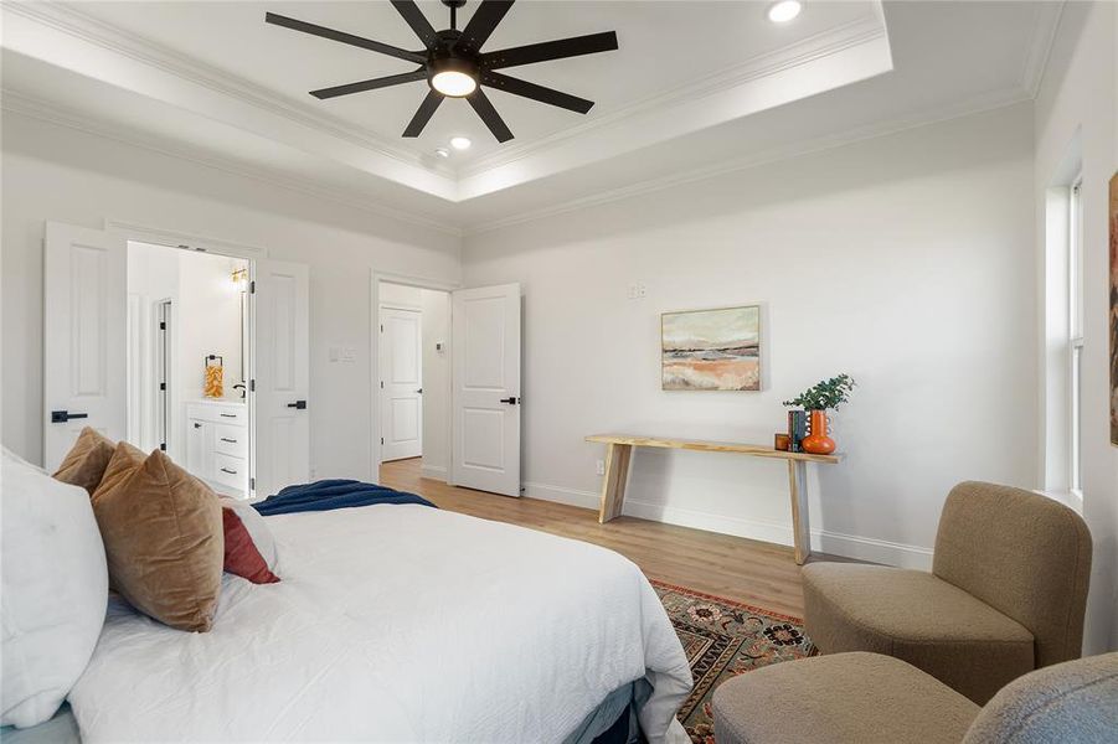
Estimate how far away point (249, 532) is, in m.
1.521
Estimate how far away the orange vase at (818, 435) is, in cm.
340.6
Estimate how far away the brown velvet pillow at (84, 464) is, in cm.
140.2
